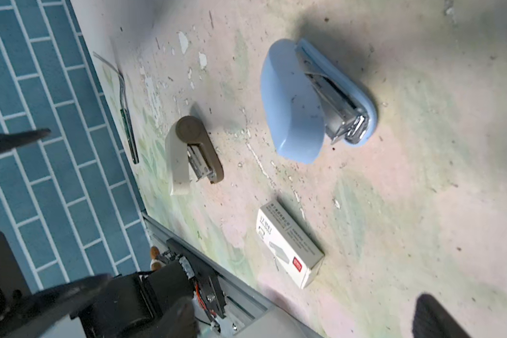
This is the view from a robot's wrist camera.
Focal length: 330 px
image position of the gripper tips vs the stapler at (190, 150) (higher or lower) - Lower.
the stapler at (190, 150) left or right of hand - Left.
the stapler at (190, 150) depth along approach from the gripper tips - 0.209 m.
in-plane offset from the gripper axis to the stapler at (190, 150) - Left: 0.101 m, down: 0.073 m.
